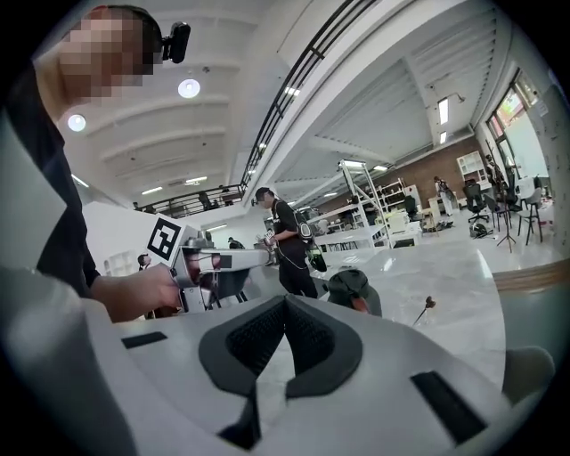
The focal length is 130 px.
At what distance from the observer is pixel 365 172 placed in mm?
1713

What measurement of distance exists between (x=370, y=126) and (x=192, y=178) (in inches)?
332.46

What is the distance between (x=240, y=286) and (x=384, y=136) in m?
4.181

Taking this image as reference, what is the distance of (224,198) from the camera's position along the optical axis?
5.131m

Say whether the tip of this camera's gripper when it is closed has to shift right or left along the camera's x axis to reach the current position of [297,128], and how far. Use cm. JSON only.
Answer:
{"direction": "right", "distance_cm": 17.2}

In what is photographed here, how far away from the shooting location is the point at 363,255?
2.007m

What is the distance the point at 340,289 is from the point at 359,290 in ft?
0.131

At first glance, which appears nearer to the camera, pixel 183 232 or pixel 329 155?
pixel 183 232

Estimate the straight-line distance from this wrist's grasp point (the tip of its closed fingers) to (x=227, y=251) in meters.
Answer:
0.099

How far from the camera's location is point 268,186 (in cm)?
321.9

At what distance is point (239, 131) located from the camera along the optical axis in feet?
12.519

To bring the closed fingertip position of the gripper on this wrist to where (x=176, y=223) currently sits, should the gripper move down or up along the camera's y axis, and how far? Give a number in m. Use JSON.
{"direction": "up", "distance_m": 0.061}

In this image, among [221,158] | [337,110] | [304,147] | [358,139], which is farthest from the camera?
[221,158]

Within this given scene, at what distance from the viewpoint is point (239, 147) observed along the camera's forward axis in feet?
14.763

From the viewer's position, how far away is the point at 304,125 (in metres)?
1.580

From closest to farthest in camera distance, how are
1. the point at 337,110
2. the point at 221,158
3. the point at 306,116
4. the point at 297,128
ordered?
1. the point at 337,110
2. the point at 306,116
3. the point at 297,128
4. the point at 221,158

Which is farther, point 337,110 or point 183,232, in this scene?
point 337,110

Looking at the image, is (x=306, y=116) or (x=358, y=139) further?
(x=358, y=139)

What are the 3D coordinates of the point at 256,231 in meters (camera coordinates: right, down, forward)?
(-1.386, 0.104, 6.343)

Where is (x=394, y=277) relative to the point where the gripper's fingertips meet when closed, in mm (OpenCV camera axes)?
(505, 170, 393)

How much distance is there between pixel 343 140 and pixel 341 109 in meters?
0.980

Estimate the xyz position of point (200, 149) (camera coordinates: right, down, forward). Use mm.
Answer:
(-3820, -3593, 4916)

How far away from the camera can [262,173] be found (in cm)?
299.6

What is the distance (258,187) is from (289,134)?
5.890 feet

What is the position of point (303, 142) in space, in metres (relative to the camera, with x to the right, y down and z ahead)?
(0.269, -1.345, 1.852)

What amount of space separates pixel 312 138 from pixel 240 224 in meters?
4.813

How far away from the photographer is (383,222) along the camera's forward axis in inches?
66.64
